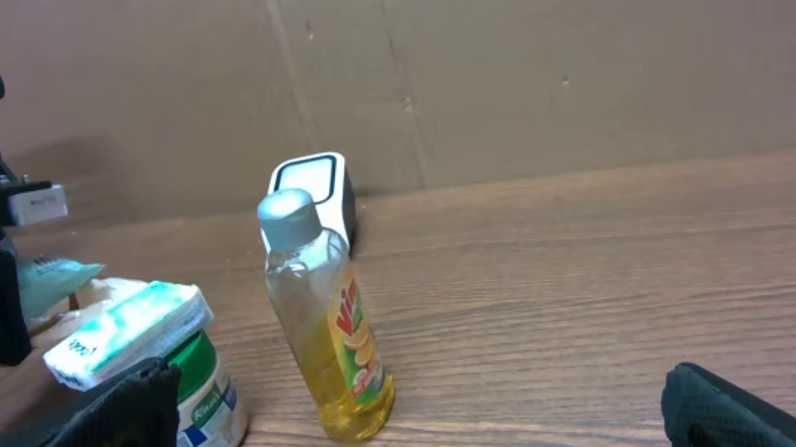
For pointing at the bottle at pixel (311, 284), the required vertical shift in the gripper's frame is down.
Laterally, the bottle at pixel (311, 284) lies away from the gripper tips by 2.6 inches left.
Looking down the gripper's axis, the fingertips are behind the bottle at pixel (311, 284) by 5.9 inches.
